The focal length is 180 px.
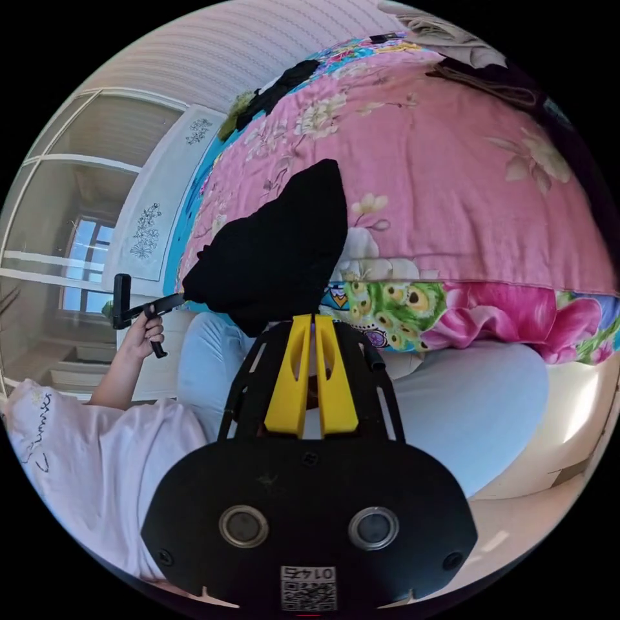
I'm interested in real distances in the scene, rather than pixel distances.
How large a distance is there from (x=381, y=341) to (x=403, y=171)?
0.210 metres

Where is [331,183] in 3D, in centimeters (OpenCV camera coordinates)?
(2.9, -17.8, 20.4)

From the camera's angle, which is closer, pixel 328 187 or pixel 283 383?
pixel 283 383

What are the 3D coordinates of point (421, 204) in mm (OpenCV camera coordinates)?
(115, -115, 145)

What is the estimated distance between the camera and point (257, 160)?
1.317 ft

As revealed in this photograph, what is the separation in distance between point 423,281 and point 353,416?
6.31 inches

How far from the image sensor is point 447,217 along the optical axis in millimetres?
129

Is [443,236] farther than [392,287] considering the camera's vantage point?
No

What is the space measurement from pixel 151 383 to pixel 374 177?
5.880ft

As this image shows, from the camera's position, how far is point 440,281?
0.151 meters

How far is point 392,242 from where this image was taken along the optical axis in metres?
0.170

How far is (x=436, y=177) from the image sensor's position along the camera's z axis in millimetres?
129

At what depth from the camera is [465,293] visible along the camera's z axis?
13.4 cm

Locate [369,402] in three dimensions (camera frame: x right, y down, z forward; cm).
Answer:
(2.4, 3.4, 6.6)

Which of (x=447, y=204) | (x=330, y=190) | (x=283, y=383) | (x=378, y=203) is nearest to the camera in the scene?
(x=283, y=383)

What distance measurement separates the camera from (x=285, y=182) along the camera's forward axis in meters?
0.291

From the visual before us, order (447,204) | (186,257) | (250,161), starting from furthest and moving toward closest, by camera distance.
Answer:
(186,257) → (250,161) → (447,204)

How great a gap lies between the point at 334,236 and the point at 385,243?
2.46 inches

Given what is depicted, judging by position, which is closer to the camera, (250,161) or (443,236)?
(443,236)

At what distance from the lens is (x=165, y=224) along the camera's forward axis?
96.3cm

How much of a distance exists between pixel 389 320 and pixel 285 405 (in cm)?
16.6

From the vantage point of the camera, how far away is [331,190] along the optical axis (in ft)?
0.669
